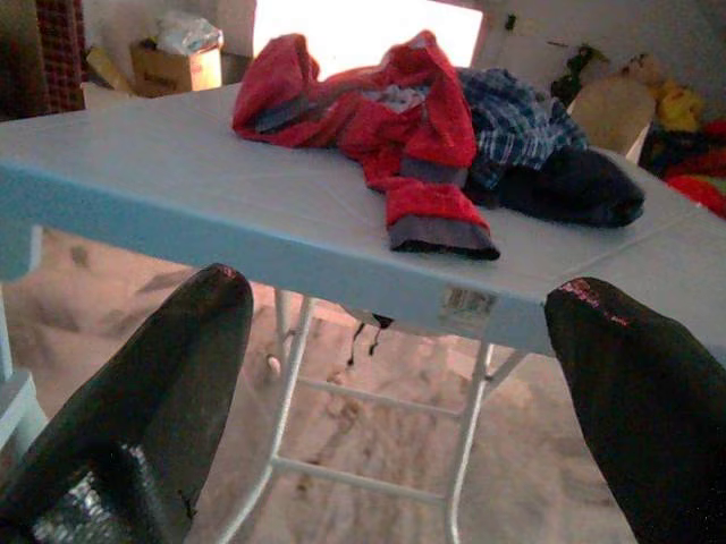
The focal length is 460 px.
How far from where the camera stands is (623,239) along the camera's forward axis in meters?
0.401

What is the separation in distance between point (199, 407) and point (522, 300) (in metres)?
0.243

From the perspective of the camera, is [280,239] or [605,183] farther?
[605,183]

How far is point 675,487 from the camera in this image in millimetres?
65

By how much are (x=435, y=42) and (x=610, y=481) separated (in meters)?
0.488

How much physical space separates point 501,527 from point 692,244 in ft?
2.549

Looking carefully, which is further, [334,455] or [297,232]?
[334,455]

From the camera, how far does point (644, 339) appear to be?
73mm

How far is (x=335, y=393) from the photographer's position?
1.210 m

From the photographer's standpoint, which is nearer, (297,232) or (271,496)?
(297,232)

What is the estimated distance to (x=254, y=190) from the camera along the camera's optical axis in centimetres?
33.0

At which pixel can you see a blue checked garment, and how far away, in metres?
(509, 107), 0.452 metres

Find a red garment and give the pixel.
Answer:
(364, 113)

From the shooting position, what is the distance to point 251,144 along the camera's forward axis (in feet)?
1.380

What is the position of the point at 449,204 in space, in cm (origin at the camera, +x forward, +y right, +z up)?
(32.4, 6.0, 4.3)

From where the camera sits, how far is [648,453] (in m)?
0.070

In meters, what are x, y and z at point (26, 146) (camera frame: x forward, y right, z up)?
(0.316, -0.234, 0.082)

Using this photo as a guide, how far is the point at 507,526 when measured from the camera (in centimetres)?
96.7

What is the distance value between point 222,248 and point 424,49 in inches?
12.28
